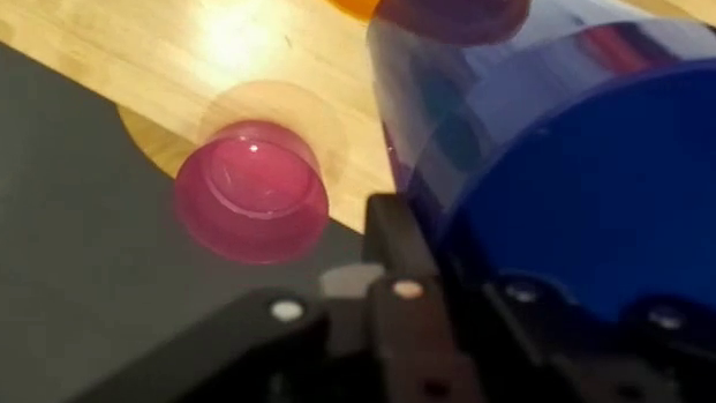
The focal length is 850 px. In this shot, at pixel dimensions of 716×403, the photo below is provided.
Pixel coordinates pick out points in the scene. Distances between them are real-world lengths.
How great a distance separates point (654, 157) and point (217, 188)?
0.514 metres

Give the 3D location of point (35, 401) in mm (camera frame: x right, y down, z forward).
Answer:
(-973, 603, 2490)

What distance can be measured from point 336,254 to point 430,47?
185.4 centimetres

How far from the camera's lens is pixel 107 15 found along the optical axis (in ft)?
1.983

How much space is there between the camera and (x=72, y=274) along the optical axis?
216.2 cm

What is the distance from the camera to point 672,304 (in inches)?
5.03

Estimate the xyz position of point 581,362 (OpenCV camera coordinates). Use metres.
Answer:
(0.027, 0.019, 0.106)

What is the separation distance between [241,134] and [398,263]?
1.657 feet

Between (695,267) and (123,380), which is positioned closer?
(123,380)

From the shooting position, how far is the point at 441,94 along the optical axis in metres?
0.172

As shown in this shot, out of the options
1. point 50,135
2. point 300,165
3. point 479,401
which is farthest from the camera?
point 50,135

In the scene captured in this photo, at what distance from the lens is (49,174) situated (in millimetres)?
1969

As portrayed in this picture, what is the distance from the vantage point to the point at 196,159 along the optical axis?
635mm

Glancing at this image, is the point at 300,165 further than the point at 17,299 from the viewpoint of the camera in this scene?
No

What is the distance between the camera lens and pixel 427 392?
9.7 cm

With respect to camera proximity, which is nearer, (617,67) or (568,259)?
(617,67)

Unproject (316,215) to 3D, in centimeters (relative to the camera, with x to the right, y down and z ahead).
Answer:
(-3.3, 1.1, 66.2)

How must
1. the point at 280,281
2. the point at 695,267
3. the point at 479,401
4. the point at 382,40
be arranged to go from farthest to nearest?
the point at 280,281, the point at 382,40, the point at 695,267, the point at 479,401

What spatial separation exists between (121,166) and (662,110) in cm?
185.0

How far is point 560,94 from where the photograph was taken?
14.5cm

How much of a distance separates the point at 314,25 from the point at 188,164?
141 millimetres

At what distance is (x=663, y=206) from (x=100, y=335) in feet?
7.409

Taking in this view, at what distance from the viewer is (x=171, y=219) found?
202.8cm
